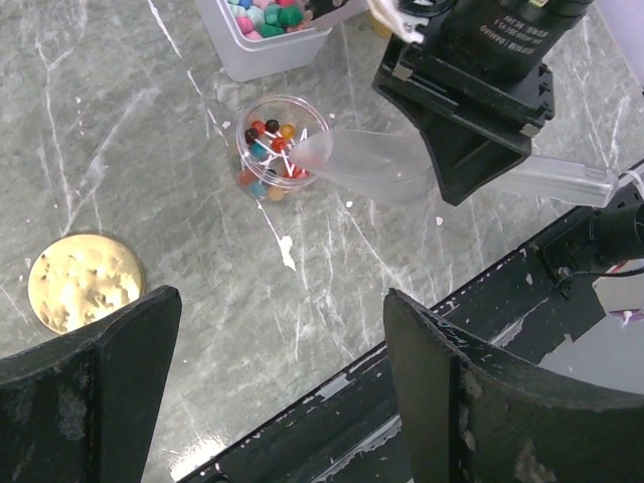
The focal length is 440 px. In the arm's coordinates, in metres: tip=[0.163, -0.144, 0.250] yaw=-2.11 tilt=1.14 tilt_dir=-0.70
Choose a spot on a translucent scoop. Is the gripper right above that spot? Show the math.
Translucent scoop: at (377, 163)
Where the gripper would land: (197, 322)
Gap right in the image ≈ 0.120 m
Gap up in the image ≈ 0.123 m
Image right, in the arm's axes = (cos(yaw), sin(yaw)) = (cos(-2.11), sin(-2.11)) = (-0.513, -0.858)
Image up, in the arm's axes = (-sin(yaw), cos(yaw)) = (0.858, -0.513)
Move = gap right × image right + gap up × image up = 0.120 × (-0.513, -0.858) + 0.123 × (0.858, -0.513) = (0.044, -0.166) m
Goal = tip + move = (0.163, -0.144) + (0.044, -0.166) = (0.207, -0.310) m
Length of the move = √(0.044² + (-0.166)²) = 0.172 m
Lined up (within 0.02 m)? 0.172 ≥ 0.02, so no
